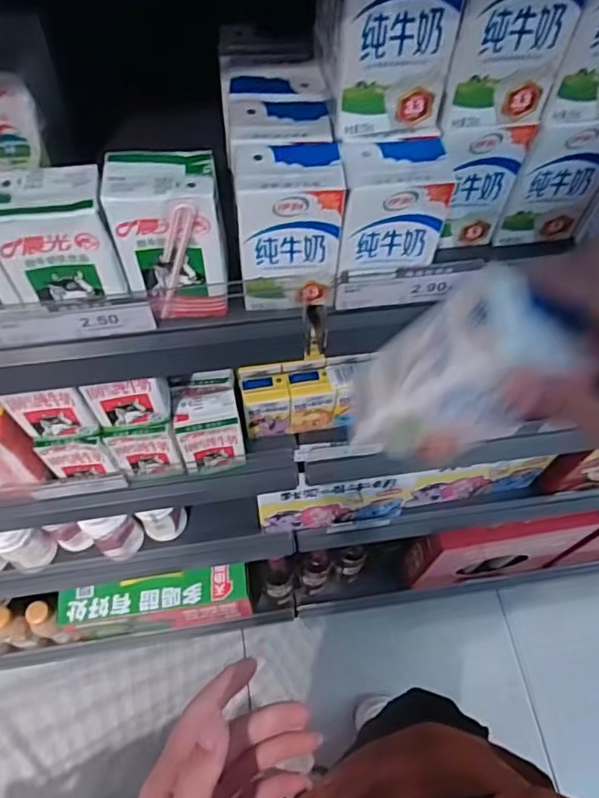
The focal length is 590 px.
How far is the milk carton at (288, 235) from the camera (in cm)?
39.2
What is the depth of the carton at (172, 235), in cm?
38.2
